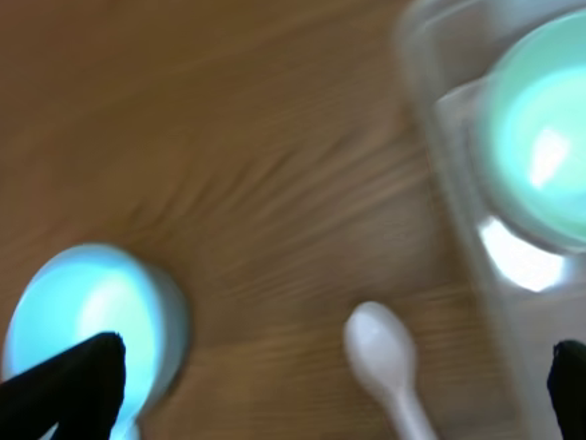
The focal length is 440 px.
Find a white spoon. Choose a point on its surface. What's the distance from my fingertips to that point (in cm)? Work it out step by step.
Where the fingertips would meet: pixel (337, 353), depth ≈ 9.5 cm
White spoon: pixel (380, 347), depth ≈ 26.7 cm
Forward = object depth - fingertip depth = 26.7 - 9.5 = 17.2 cm
Right of the fingertips ≈ 2.5 cm
Down from the fingertips ≈ 5.7 cm
Distance = √(forward² + right² + down²) = √(17.2² + 2.5² + 5.7²) = 18.3 cm
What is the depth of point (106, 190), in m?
0.35
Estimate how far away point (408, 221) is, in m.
0.28
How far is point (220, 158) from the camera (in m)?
0.32
